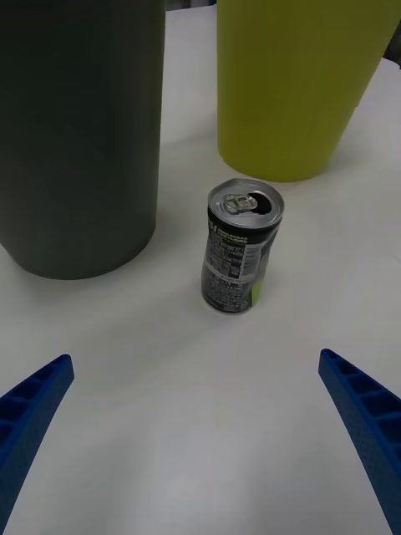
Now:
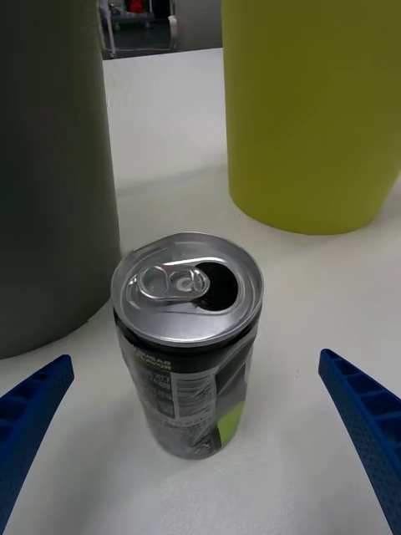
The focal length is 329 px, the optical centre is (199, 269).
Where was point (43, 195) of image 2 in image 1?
[140, 160]
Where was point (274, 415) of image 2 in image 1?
[278, 289]
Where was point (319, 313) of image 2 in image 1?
[297, 232]
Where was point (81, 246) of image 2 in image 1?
[149, 194]
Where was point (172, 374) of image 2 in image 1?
[246, 245]
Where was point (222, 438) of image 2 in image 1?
[252, 300]
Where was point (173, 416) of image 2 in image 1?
[237, 277]
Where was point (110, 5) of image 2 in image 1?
out of view
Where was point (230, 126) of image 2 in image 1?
[225, 103]
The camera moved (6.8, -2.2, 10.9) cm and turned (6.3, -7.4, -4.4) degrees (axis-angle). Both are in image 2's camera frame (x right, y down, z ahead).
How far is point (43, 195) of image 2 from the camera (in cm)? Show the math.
In image 1: (140, 160)
Lens distortion: small
Without the rotation = (140, 160) rotated by (-6.3, 7.4, 4.4) degrees = (191, 198)
Shift in x = 191 - 43 = 148 px
Pixels from centre = 191 - 199 = -8 px
Depth = (focal length * move right - pixels from centre * move ahead) / shift = (329 * 6.8 - (-8) * 10.9) / 148 = (2237.2 - (-87.2)) / 148 = 2324.4 / 148 = 15.7 cm
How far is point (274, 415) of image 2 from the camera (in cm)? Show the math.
In image 1: (278, 289)
Lens distortion: small
Without the rotation = (278, 289) rotated by (-6.3, 7.4, 4.4) degrees = (323, 335)
Shift in y = 335 - 415 = -80 px
Pixels from centre = 335 - 269 = 66 px
Depth = (focal length * move down - pixels from centre * move ahead) / shift = (329 * (-2.2) - 66 * 10.9) / (-80) = (-723.8 - 719.4) / (-80) = -1443.2 / (-80) = 18.0 cm
